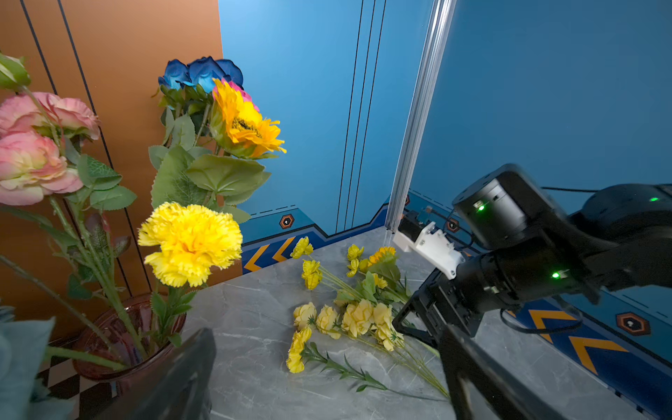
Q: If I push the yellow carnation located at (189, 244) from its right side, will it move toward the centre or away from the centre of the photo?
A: away from the centre
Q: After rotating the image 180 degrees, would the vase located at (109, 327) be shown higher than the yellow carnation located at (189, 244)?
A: yes
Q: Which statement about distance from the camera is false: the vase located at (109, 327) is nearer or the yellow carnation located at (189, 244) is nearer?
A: the vase is nearer
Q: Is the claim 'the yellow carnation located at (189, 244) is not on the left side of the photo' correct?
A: no
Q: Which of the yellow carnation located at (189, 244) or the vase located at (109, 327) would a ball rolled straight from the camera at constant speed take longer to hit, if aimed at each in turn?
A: the vase
